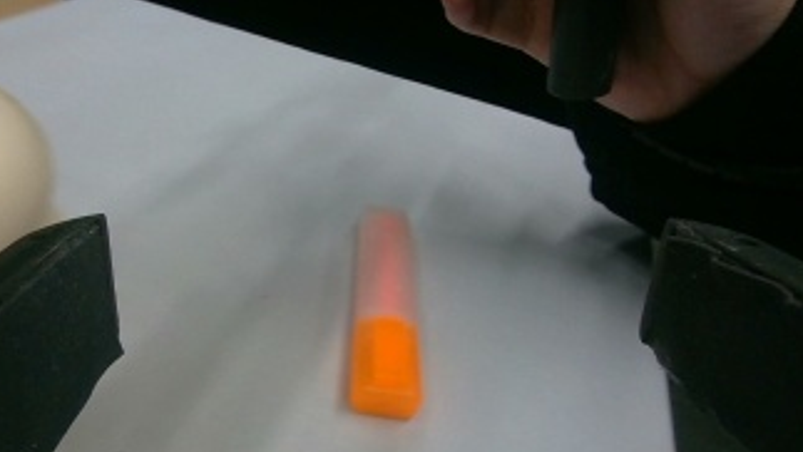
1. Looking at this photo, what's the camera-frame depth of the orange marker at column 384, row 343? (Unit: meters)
0.210 m or so.
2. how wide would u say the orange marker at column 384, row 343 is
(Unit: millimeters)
It measures about 26 mm.
